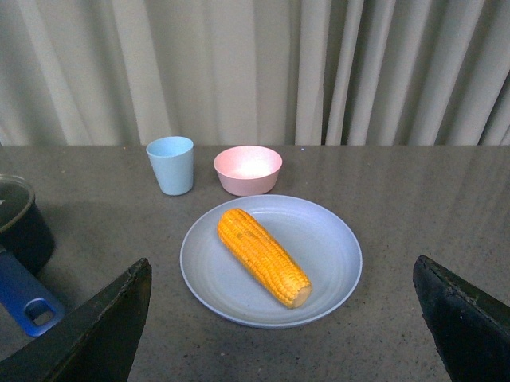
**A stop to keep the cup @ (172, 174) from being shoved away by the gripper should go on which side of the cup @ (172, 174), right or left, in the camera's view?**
left

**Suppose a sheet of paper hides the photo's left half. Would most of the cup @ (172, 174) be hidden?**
yes

